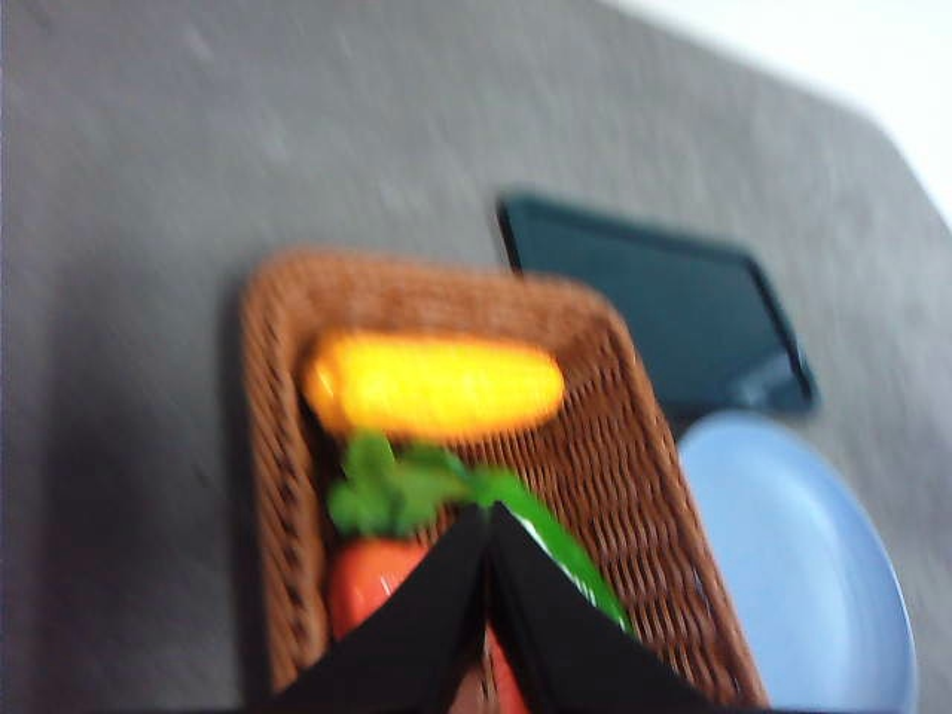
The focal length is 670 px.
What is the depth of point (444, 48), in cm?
52.4
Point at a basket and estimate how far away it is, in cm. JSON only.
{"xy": [603, 467], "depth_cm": 34.2}
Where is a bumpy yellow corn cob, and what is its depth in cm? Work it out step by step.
Location: (402, 386)
Edge pixels: (431, 439), (435, 337)
Apparent size = sqrt((435 - 431)^2 + (439 - 337)^2) = 102 px
Physical size: about 4.5 cm
Distance = focal length * physical size / apparent size = 670 * 4.5 / 102 = 29.6 cm
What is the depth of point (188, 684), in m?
0.237
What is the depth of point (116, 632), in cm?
23.4
